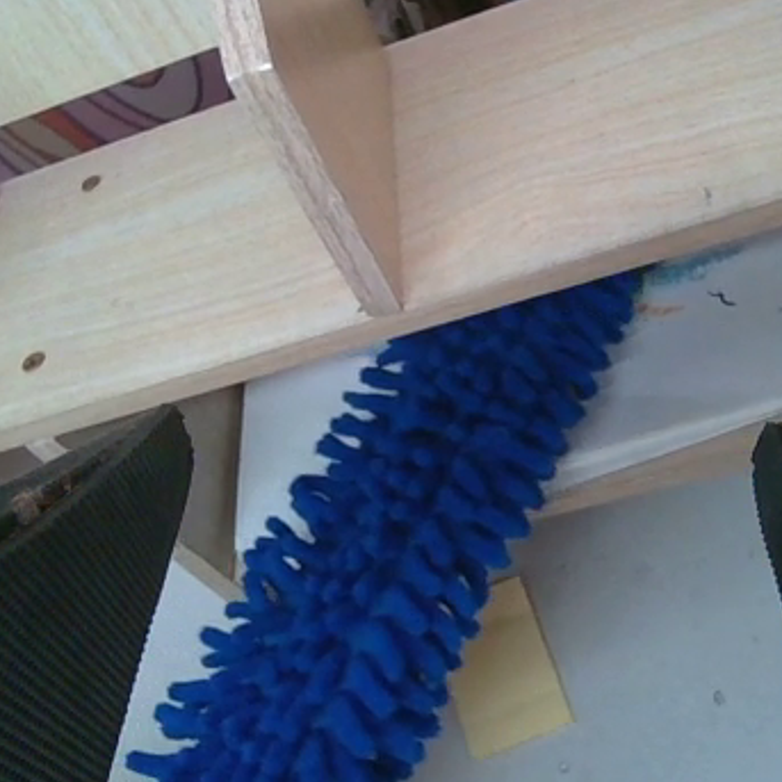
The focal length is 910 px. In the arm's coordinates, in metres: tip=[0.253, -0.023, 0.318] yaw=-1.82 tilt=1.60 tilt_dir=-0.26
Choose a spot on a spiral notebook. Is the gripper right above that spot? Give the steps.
Spiral notebook: at (760, 327)
Where the gripper would land: (566, 598)
Offset right in the picture: about 0.060 m
Offset up in the picture: about 0.151 m
Picture right, in the arm's axes = (cos(yaw), sin(yaw)) = (cos(-1.82), sin(-1.82)) = (-0.247, -0.969)
Picture up, in the arm's axes = (-sin(yaw), cos(yaw)) = (0.969, -0.247)
Move = offset right * picture right + offset up * picture up = 0.060 * (-0.247, -0.969) + 0.151 * (0.969, -0.247) = (0.131, -0.095) m
New position = tip + move = (0.253, -0.023) + (0.131, -0.095) = (0.384, -0.118) m
Length of the move = sqrt(0.131^2 + (-0.095)^2) = 0.162 m
Lined up (within 0.02 m)? 0.162 >= 0.02, so no
